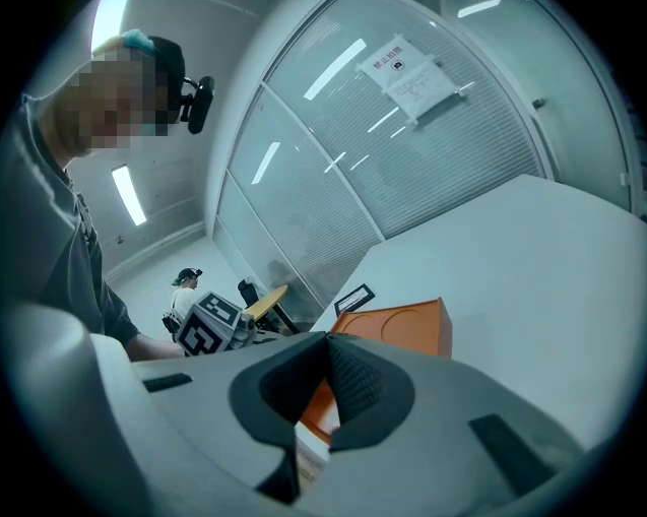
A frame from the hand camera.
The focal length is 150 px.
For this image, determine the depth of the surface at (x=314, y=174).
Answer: about 1048 mm
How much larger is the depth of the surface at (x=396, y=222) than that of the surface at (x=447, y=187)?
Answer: about 267 mm
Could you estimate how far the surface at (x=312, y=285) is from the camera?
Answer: about 1781 mm
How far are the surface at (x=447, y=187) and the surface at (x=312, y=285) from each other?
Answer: about 1560 mm
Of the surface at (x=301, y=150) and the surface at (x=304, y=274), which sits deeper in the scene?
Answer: the surface at (x=304, y=274)
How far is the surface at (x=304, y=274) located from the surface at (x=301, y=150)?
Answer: about 1253 mm
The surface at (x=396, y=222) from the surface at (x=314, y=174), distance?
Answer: about 685 mm
